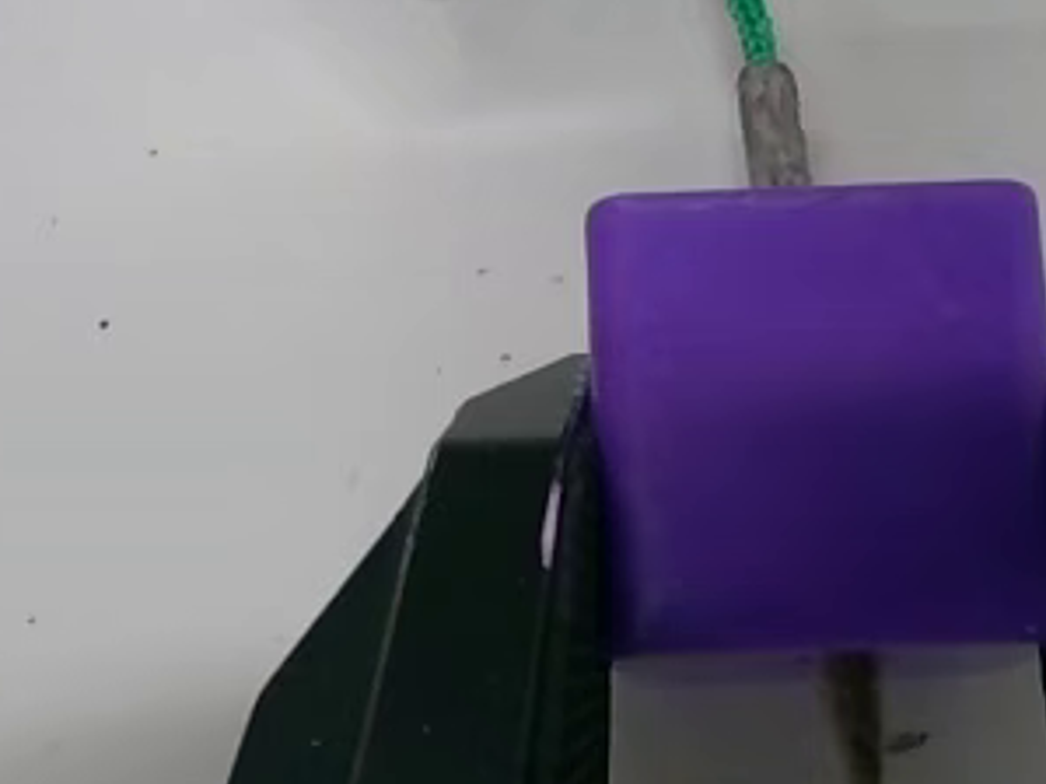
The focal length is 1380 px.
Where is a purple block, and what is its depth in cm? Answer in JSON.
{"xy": [820, 358], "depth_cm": 8.1}
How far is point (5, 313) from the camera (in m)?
0.11
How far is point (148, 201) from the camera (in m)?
0.11
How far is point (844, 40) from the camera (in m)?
0.12
